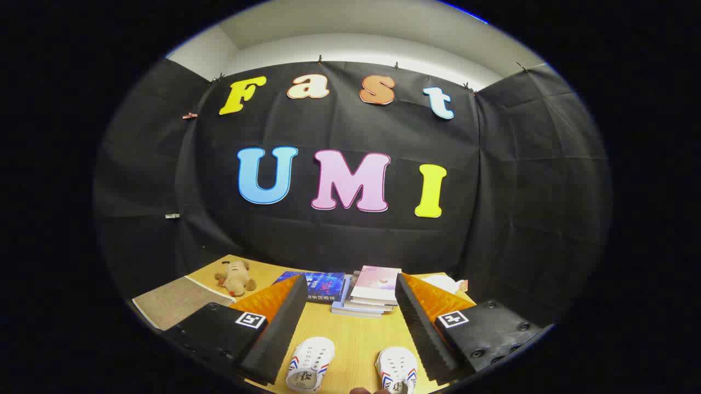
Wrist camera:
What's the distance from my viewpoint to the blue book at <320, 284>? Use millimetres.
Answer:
573 millimetres.
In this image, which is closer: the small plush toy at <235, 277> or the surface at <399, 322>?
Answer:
The surface at <399, 322>.
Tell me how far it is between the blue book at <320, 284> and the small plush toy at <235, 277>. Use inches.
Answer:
13.2 inches.
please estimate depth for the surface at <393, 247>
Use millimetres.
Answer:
867 millimetres.
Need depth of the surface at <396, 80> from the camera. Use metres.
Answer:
0.801 metres.
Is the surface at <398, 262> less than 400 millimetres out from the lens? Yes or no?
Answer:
No.
